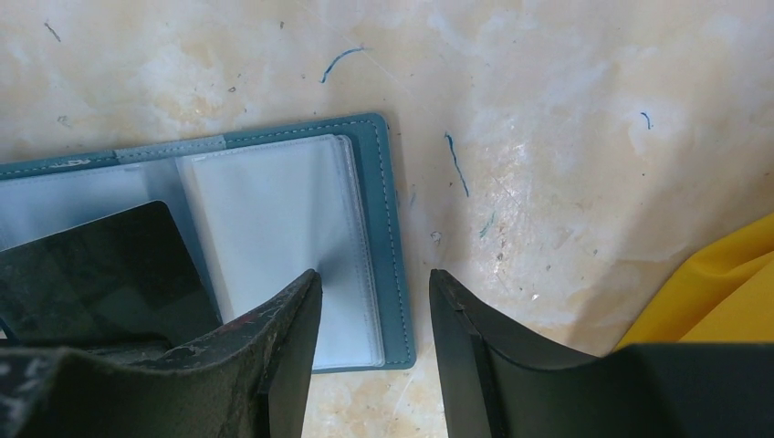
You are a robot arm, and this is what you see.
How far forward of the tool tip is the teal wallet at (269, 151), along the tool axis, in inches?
1.3 in

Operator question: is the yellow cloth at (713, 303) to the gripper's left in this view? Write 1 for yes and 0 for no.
0

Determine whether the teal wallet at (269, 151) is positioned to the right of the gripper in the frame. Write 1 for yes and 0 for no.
0

